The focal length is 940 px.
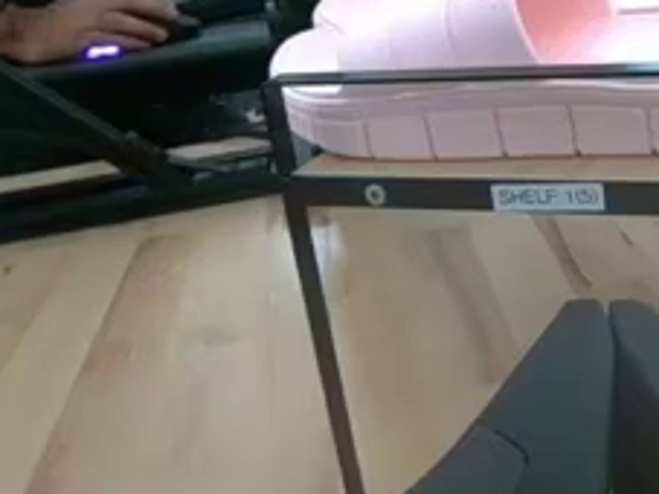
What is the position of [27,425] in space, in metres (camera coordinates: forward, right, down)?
(0.524, -0.148, 0.089)

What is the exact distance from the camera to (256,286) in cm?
62.4

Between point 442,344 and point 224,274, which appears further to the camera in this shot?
point 224,274

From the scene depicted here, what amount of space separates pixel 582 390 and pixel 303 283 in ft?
0.91

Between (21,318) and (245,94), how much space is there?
1.472ft

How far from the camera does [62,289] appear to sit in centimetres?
68.6

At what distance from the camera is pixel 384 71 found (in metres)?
0.31

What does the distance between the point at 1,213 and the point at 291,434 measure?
448 millimetres

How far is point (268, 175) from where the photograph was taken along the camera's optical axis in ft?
2.57

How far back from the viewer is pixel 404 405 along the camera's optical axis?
463 millimetres

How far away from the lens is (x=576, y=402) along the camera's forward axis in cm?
7.7

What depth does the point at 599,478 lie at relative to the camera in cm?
6.5

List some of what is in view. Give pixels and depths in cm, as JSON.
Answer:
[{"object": "shelf", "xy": [593, 193], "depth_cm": 27.8}]

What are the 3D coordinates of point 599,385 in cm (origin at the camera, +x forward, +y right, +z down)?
(8.1, 2.4, 1.2)

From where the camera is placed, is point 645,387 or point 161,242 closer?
point 645,387

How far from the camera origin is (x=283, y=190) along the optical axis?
339mm

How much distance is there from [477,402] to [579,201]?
0.623ft

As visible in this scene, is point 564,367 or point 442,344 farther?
point 442,344
